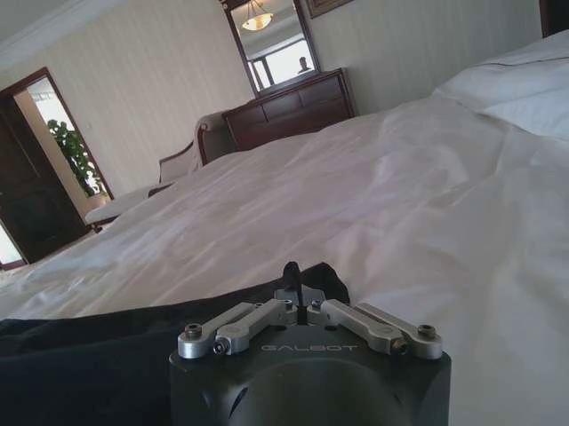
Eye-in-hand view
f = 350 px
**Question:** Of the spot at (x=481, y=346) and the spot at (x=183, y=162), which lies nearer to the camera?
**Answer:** The spot at (x=481, y=346).

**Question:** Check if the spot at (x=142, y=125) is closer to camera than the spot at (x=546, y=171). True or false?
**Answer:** False.

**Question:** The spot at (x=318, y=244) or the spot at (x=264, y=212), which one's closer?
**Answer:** The spot at (x=318, y=244).

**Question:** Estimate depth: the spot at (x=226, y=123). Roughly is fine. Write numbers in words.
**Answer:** One hundred thirty inches.

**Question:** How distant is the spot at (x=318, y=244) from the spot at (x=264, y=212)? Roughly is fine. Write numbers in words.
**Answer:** Eight inches.

